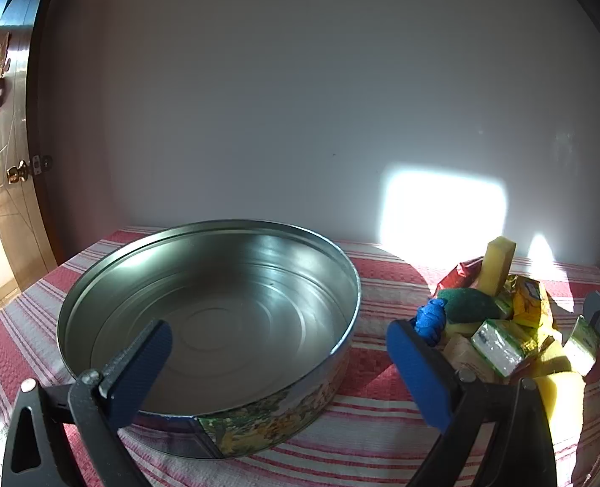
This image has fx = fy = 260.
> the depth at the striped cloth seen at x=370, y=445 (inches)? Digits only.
5.0
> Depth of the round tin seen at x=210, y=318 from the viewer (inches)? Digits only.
9.6
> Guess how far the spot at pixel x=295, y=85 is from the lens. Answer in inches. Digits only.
13.5
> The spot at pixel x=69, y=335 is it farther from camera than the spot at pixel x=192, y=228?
No.
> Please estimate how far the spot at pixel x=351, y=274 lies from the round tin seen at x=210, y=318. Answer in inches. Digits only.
5.8
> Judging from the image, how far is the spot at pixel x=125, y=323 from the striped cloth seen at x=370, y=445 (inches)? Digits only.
10.0
